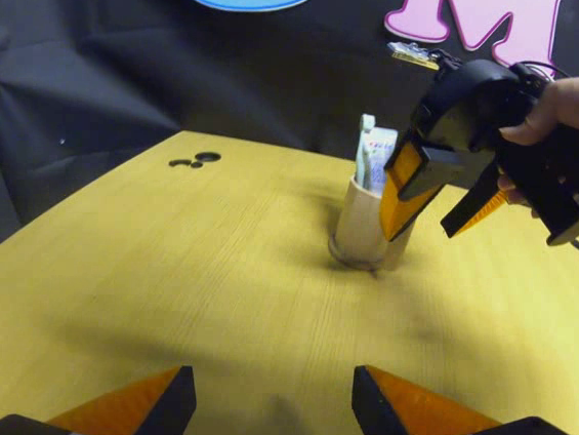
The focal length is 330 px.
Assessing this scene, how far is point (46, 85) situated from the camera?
21.37 inches

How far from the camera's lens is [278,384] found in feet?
0.806

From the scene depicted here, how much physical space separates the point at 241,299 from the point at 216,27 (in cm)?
57.1

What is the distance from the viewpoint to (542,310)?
37.1 cm

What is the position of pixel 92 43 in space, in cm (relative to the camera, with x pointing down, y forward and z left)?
(-45.2, 54.2, 43.6)

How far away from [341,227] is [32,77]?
2.508 ft

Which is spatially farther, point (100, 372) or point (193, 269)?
point (193, 269)

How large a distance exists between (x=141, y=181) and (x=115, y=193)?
59 mm

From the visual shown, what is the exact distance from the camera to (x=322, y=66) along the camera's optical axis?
571 millimetres

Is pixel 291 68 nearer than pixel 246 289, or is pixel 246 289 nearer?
pixel 246 289

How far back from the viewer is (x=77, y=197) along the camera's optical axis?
18.09 inches

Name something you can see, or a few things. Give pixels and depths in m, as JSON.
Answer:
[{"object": "round coaster", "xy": [352, 261], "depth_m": 0.403}]

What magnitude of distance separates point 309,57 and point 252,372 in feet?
1.946

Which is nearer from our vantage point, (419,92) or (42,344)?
(42,344)

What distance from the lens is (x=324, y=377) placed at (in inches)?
10.12

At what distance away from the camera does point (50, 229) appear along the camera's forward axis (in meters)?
0.379

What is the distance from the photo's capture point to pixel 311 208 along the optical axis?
1.695 ft

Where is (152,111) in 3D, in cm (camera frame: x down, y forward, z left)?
(-28.6, 68.6, 31.9)
